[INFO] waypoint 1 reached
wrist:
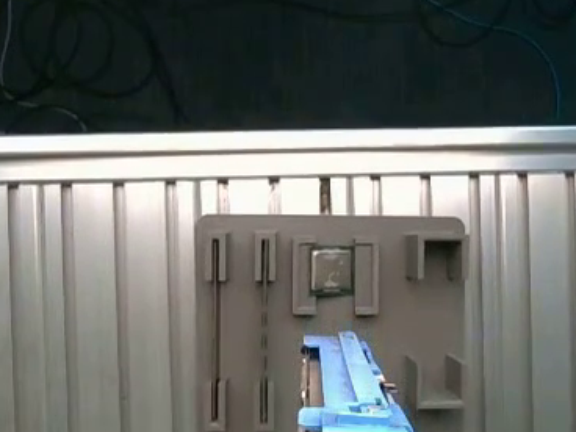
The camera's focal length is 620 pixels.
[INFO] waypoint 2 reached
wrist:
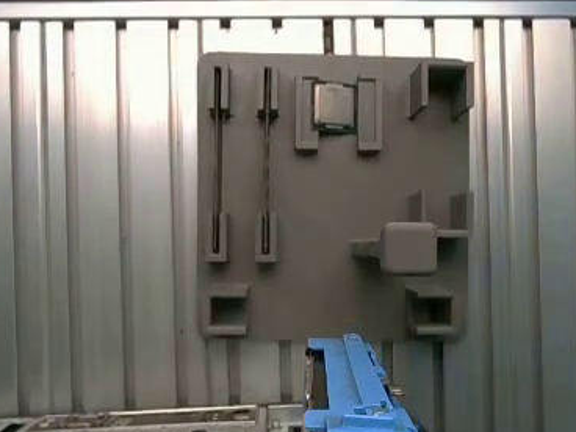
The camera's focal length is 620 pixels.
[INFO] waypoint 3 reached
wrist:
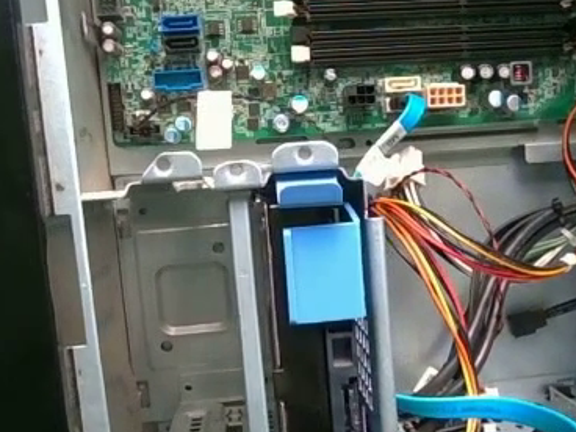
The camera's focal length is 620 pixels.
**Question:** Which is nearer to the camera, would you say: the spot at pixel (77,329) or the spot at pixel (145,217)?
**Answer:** The spot at pixel (77,329)

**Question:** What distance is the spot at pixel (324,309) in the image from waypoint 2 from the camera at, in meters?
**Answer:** 0.468 m

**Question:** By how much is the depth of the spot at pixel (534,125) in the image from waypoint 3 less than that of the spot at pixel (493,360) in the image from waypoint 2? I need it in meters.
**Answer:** 0.156 m

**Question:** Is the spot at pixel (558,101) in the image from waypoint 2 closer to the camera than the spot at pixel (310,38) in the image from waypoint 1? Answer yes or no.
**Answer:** Yes

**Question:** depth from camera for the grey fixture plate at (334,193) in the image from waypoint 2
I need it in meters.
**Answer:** 0.472 m

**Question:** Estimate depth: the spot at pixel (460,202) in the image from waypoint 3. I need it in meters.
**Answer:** 0.320 m

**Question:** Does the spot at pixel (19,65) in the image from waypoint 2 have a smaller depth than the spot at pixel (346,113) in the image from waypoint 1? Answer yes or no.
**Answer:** Yes

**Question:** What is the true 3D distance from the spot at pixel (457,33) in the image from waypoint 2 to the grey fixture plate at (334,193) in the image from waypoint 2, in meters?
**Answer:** 0.162 m

